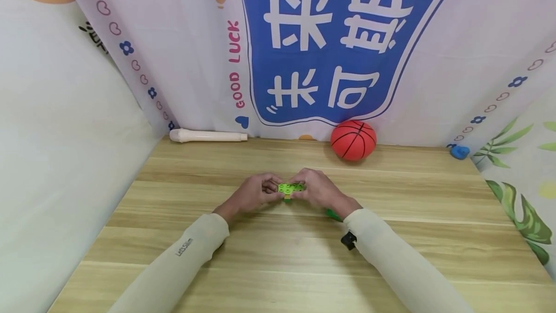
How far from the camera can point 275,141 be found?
748 mm

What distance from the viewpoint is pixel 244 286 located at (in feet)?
1.47

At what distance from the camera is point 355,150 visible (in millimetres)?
602

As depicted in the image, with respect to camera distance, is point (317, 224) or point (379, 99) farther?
point (379, 99)

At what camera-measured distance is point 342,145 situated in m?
0.62

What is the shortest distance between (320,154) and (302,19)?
0.41m

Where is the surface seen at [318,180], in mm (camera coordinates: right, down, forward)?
(87, 57, 478)

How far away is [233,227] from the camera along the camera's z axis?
0.53 metres

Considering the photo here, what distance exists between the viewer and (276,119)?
2.193 ft

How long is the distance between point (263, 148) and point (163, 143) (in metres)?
0.31

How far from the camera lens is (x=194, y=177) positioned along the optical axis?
64.2 centimetres

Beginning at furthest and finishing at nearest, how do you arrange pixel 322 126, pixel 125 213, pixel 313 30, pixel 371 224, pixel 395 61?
1. pixel 322 126
2. pixel 125 213
3. pixel 395 61
4. pixel 313 30
5. pixel 371 224

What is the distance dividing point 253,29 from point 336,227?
0.52 meters

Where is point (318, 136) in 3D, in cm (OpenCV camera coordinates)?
(13.4, -7.5, 73.2)

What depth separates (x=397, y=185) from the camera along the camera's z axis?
0.60 m

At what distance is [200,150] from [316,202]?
0.42m

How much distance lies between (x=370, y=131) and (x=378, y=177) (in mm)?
146

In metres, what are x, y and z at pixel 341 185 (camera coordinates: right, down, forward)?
(0.175, 0.089, 0.605)

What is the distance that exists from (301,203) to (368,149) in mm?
248

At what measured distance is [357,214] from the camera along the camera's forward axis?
1.356 feet

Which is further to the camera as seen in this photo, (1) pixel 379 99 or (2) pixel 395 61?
(1) pixel 379 99

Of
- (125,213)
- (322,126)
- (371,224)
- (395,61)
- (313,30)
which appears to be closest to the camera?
(371,224)

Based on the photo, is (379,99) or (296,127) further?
(296,127)
